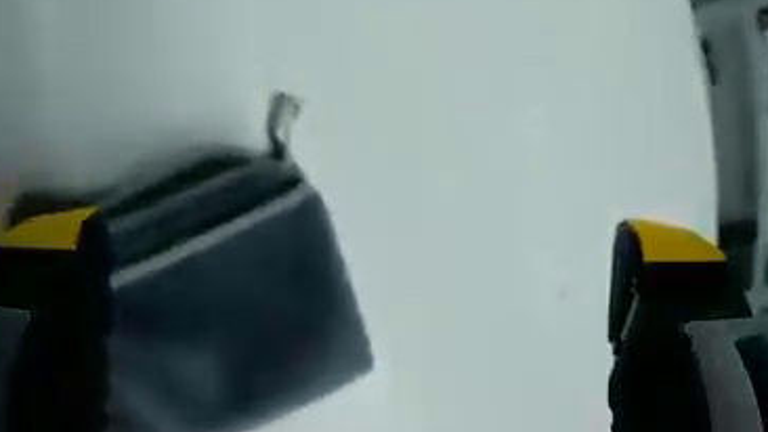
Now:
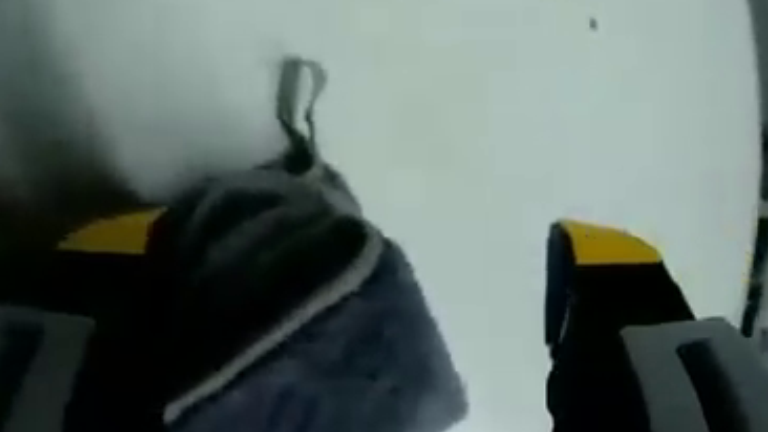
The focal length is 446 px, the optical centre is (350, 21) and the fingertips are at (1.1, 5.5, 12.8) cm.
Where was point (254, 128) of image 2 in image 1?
[243, 135]
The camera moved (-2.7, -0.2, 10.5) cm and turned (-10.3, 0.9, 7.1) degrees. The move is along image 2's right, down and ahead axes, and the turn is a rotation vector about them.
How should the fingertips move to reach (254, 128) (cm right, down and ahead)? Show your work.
Same point in image 1: (243, 135)
Lens distortion: too large to triangulate
Depth by eye ≈ 17.3 cm
Right of the camera ≈ -3.9 cm
Down from the camera ≈ 4.3 cm
From the fingertips = (right, down, depth) - fingertips = (-3.9, 4.3, 17.3) - (1.1, 5.5, 12.8) = (-5.0, -1.2, 4.5) cm
Between the fingers? no
